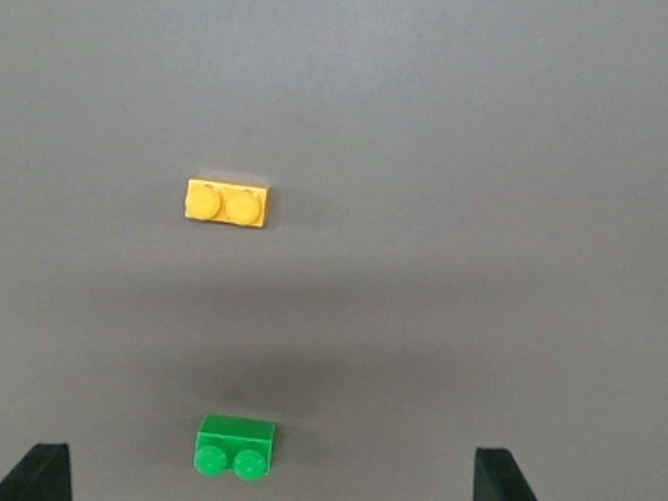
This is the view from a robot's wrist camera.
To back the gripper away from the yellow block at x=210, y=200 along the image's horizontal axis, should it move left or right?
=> right
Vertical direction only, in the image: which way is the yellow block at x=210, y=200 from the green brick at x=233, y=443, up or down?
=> up
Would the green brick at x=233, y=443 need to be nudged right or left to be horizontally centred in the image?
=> right
